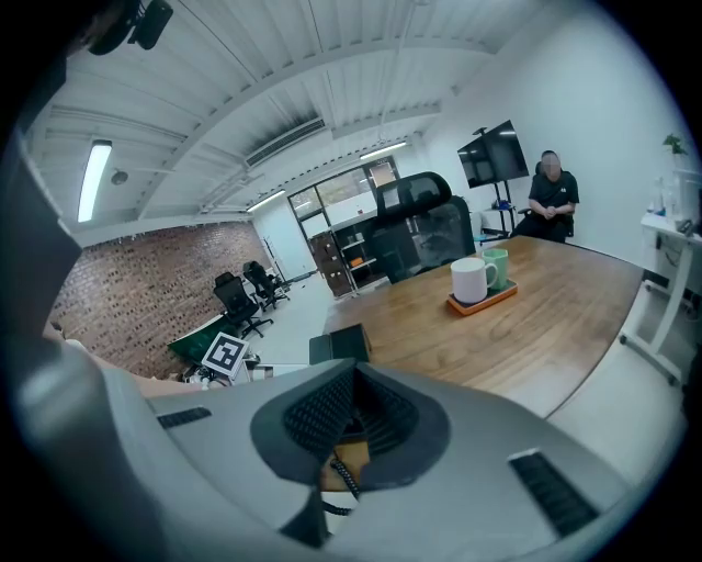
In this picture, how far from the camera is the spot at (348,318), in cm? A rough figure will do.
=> About 54 cm
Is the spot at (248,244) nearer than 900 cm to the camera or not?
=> Yep
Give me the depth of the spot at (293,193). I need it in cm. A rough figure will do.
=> About 408 cm
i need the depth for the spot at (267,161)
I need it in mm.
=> About 2117 mm
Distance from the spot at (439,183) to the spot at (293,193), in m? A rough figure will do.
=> About 4.46 m
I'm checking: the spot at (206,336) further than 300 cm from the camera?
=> Nope
